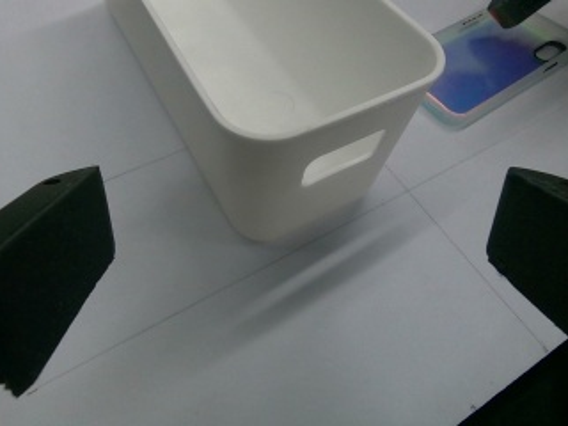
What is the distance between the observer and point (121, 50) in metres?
0.28

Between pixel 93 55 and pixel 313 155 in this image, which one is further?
pixel 93 55

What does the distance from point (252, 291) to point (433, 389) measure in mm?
97

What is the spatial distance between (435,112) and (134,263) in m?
0.22

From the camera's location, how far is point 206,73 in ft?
0.90

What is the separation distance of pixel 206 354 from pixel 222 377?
0.043ft

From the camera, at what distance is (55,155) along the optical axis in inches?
9.13

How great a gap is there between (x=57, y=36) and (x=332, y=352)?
11.73 inches

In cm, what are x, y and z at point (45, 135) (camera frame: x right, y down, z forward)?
(-15.1, -4.9, 23.8)

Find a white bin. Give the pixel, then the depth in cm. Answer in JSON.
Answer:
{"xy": [290, 98], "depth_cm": 26.4}

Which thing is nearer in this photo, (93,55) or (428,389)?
(428,389)

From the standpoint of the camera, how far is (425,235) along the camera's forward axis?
0.721 feet

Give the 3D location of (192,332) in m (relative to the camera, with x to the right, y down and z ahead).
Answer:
(-0.044, 0.058, 0.185)

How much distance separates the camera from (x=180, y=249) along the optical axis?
206mm

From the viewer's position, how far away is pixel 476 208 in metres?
0.23

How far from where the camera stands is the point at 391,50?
17.6cm

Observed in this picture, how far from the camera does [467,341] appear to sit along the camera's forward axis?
191mm

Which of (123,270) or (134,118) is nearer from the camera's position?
(123,270)
